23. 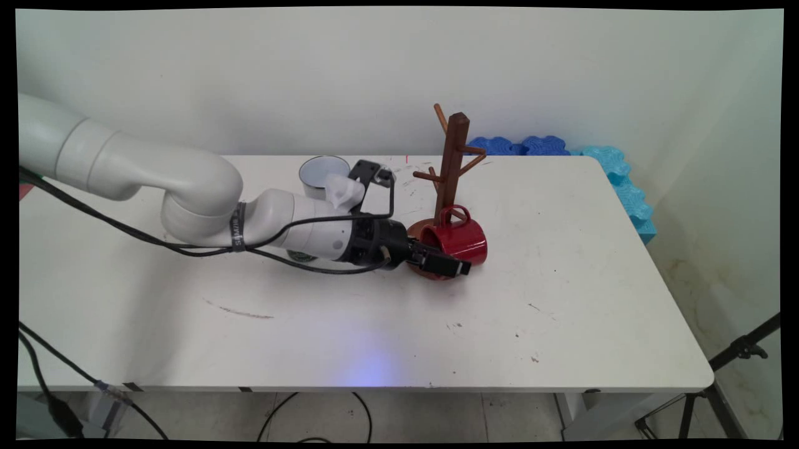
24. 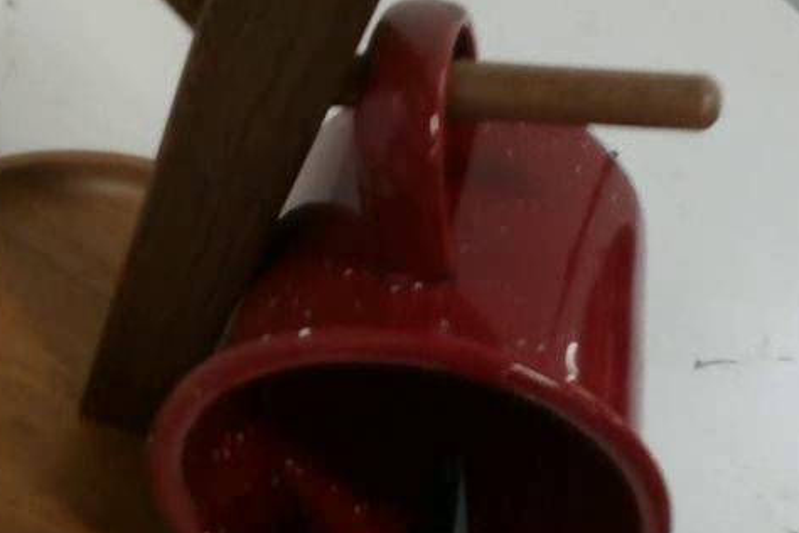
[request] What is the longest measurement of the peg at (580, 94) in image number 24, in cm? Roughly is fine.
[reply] 4 centimeters
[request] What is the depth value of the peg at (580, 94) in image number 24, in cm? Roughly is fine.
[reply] 16 centimeters
